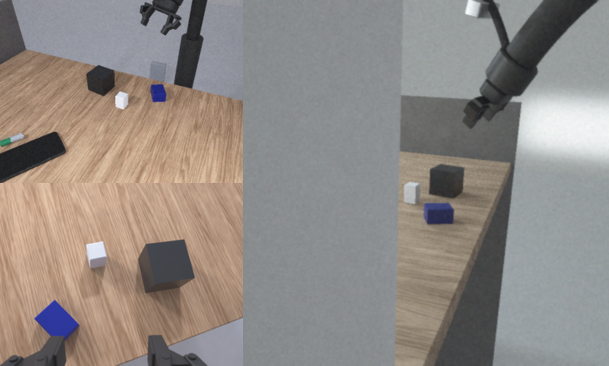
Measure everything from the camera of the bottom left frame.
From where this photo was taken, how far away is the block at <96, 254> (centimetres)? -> 33 cm
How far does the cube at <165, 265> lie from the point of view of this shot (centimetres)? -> 31 cm
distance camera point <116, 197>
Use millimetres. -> 403 mm
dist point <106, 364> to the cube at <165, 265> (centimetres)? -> 16 cm
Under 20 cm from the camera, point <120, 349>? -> no
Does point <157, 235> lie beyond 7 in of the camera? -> yes
